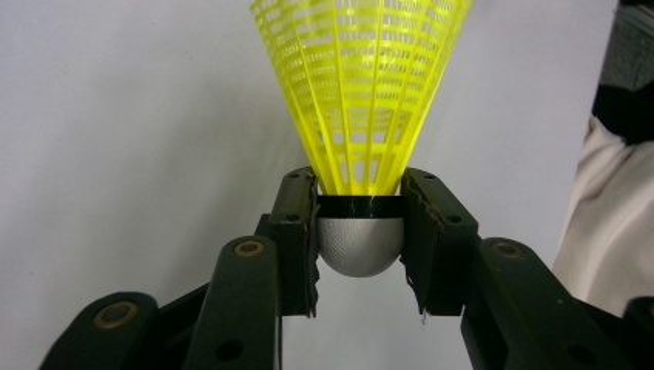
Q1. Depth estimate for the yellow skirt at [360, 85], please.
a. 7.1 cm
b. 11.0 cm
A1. a

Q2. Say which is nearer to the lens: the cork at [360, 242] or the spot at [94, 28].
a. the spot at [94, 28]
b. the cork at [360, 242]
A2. b

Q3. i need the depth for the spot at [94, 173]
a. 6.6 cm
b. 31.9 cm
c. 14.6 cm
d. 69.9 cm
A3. c

